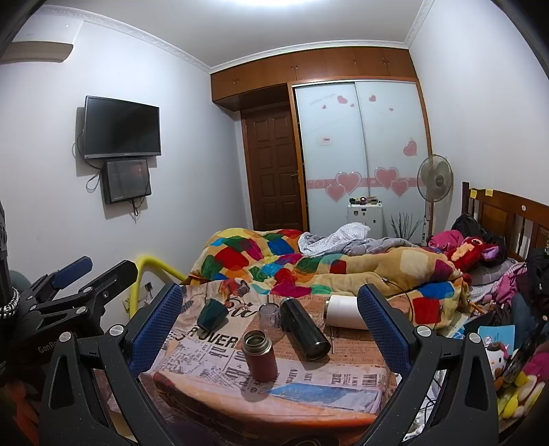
How far are the point at x=237, y=401 and the point at x=340, y=294 from each other? [feet] A rough figure will do.
2
How far from the camera would you say the point at x=151, y=149 is? [feet] A rough figure will do.
5
distance camera the table seen at x=329, y=377
[feet] A rough figure will do.
1
Estimate depth: the point at x=237, y=401. [feet] A rough figure will do.
1
Is the point at x=359, y=146 more than 14ft from where the picture was taken?
no
How much farther from the viewer is the point at x=194, y=169 than the point at x=340, y=294? [feet] A rough figure will do.
4
Camera distance of the point at x=152, y=198? [feet] A rough figure will do.
5
What's the distance from my viewpoint to the point at x=417, y=149? [feet] A rough figure will do.
6
